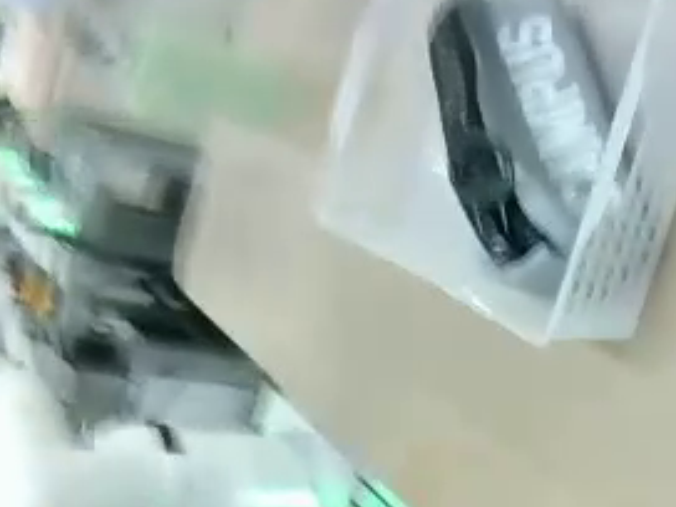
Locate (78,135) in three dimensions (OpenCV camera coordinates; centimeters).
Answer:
(-69.3, -31.8, 232.8)

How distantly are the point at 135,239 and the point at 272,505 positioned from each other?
129.0cm

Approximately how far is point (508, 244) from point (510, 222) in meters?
0.012

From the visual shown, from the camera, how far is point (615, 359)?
0.502 m

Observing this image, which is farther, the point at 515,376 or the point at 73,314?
the point at 73,314

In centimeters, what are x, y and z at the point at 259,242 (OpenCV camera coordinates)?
(-8.2, -1.2, 94.0)

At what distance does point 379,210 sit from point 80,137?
1.793 metres

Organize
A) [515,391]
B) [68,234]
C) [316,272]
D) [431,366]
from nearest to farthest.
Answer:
[515,391] → [431,366] → [316,272] → [68,234]

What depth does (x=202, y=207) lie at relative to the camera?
3.632 ft

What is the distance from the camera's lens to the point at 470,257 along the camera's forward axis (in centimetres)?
53.4

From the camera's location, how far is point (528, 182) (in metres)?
0.478

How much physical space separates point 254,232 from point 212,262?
11.1 centimetres

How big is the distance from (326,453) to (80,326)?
1480mm

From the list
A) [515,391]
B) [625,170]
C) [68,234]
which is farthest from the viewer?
[68,234]

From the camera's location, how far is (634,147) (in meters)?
0.456

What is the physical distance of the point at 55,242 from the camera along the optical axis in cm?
216.9

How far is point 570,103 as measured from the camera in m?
0.491

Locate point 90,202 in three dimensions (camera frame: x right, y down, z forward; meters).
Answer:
(-0.622, -0.131, 2.209)

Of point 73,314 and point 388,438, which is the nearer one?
point 388,438

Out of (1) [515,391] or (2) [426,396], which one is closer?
(1) [515,391]

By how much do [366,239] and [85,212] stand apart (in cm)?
169.1

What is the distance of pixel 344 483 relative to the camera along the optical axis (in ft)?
3.214

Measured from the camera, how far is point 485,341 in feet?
1.984
